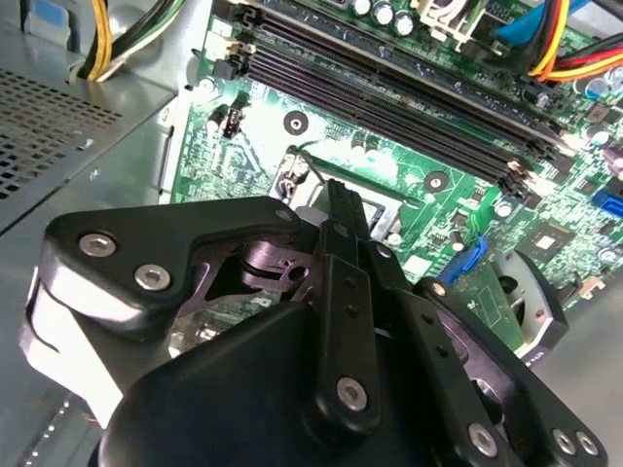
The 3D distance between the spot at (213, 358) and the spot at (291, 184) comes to 0.139 m.
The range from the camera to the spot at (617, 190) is 0.180 m.
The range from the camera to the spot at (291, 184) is 0.197 m.
